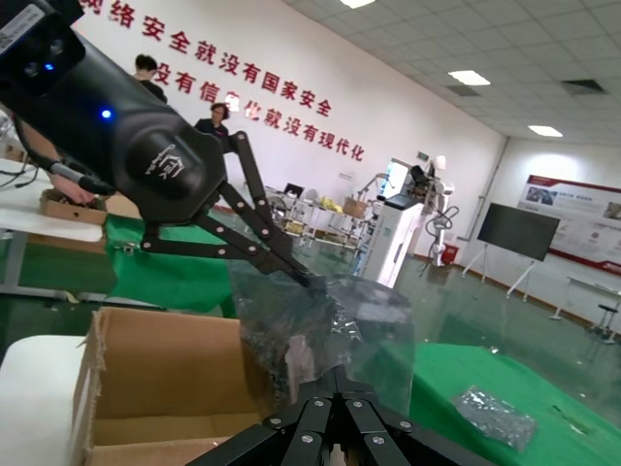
Question: When you look at this picture and think about how far things are from the camera, which would you say is nearer, the spot at pixel (500, 126) or the spot at pixel (580, 359)?
Answer: spot at pixel (580, 359)

Question: The spot at pixel (582, 195) from the spot at pixel (500, 126), distance? In m, please.
Answer: 1.91

Question: Say the depth of the spot at pixel (491, 231). In m, please.
Answer: 6.91

Question: Estimate depth: the spot at pixel (525, 189). In m, please.
Answer: 7.07

Question: I need to know: is the spot at pixel (582, 195) nearer the camera than the spot at pixel (526, 142) is?
Answer: yes

Question: Compute the depth of the spot at pixel (467, 175) in camera coordinates. In m, please.
Answer: 7.44

